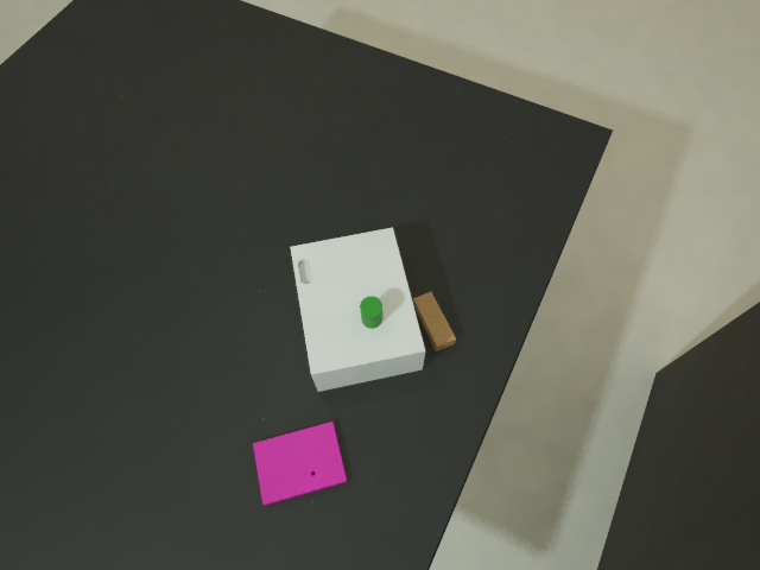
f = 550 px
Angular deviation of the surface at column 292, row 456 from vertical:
90°
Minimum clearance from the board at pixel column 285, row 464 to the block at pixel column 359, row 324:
3.6cm
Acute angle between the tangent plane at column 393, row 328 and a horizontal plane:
0°
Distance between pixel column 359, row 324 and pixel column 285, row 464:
15.6cm
